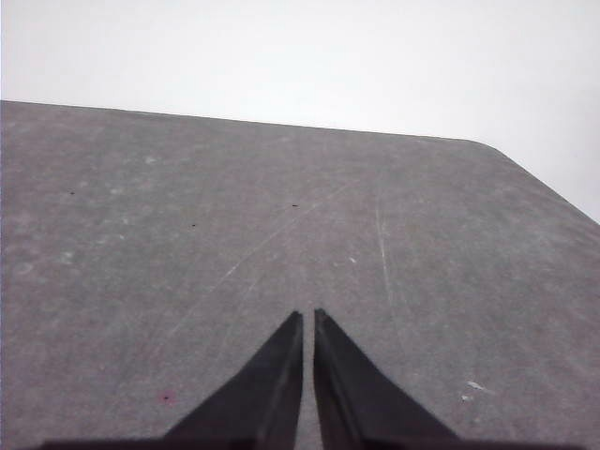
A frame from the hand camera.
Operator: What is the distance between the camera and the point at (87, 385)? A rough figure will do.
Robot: Roughly 24 centimetres from the viewpoint.
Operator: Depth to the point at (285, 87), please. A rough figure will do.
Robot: The depth is 67 centimetres.
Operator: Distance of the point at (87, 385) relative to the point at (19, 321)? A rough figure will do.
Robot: Best guess: 8 centimetres.
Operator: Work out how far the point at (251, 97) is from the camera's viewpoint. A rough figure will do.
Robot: Around 68 centimetres.
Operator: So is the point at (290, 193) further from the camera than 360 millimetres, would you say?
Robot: Yes.
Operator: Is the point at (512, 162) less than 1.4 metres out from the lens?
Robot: Yes.
